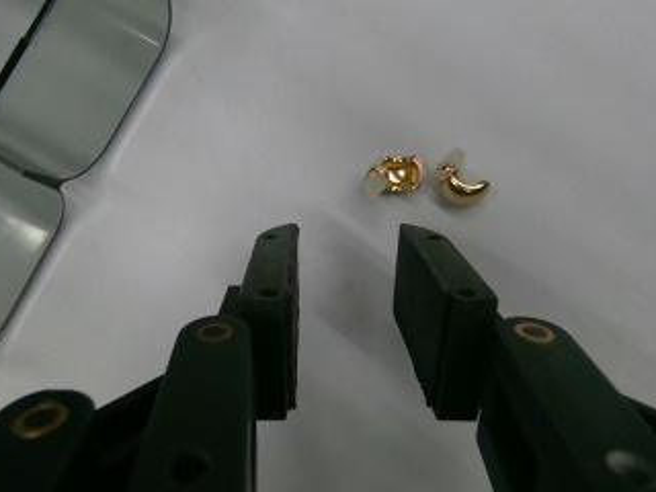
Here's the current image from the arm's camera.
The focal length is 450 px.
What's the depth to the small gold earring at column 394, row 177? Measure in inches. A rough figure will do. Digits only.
5
